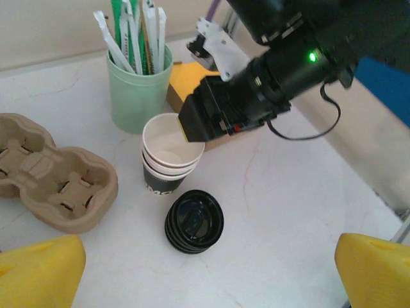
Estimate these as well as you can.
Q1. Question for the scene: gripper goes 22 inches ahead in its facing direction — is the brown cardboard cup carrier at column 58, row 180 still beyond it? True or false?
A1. False.

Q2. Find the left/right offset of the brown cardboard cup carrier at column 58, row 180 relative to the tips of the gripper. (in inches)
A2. Left 9 inches.

